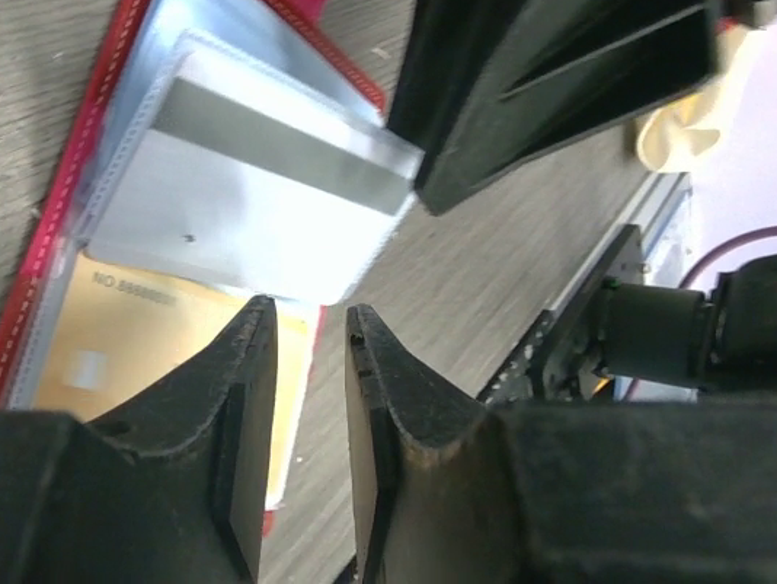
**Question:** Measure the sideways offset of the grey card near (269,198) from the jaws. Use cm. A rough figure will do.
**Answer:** left 1

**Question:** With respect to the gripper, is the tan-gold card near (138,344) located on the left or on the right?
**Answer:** left

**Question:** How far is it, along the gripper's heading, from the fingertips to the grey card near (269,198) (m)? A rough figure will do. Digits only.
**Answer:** 0.03

